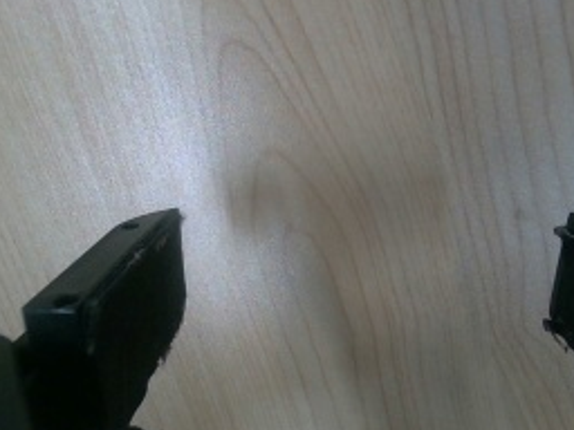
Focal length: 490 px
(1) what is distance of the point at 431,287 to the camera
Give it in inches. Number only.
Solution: 5.4
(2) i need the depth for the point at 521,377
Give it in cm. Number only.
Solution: 14.0
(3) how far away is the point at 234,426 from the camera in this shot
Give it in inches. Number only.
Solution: 5.8
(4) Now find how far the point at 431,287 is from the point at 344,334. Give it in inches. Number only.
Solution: 1.1
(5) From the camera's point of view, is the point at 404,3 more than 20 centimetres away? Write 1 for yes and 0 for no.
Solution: 0
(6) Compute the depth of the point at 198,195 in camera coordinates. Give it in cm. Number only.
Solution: 13.6
